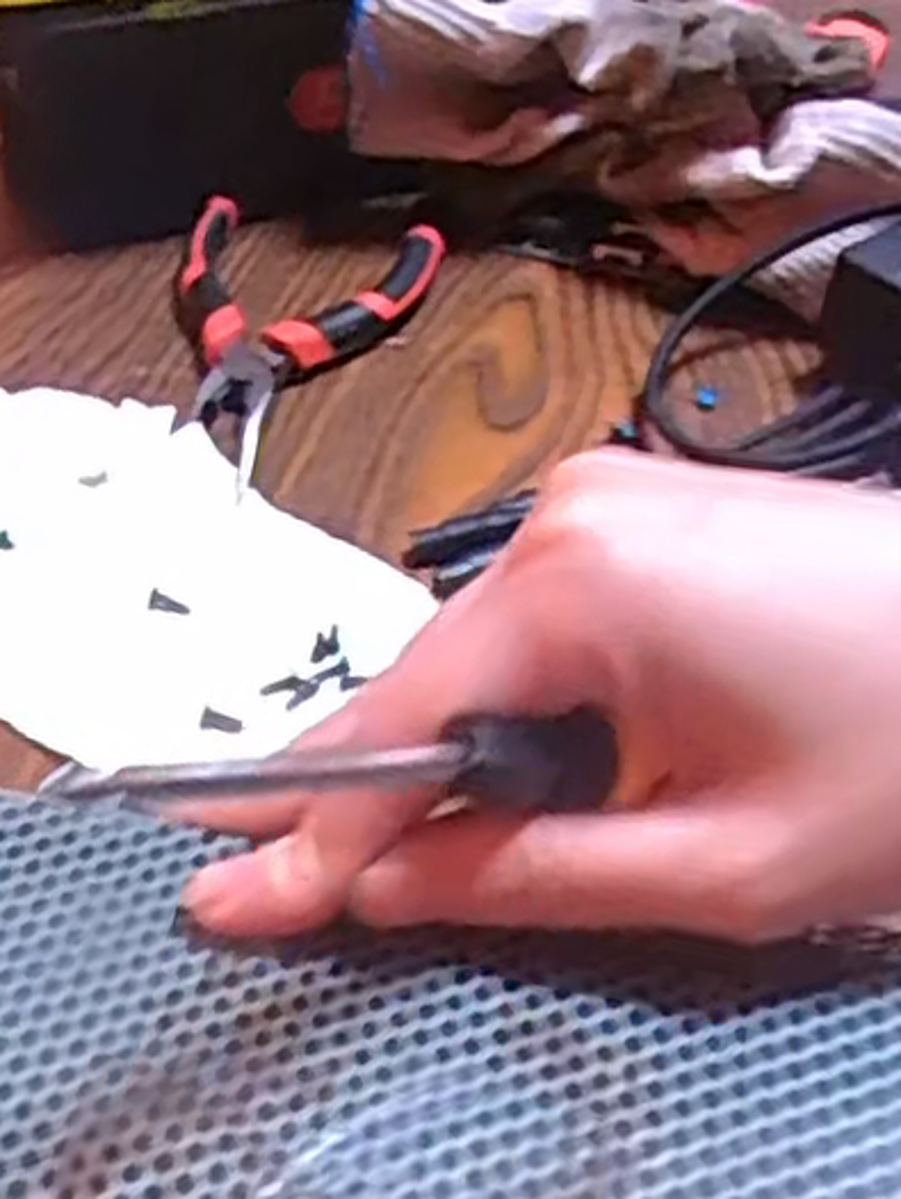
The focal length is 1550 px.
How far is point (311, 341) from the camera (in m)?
0.503
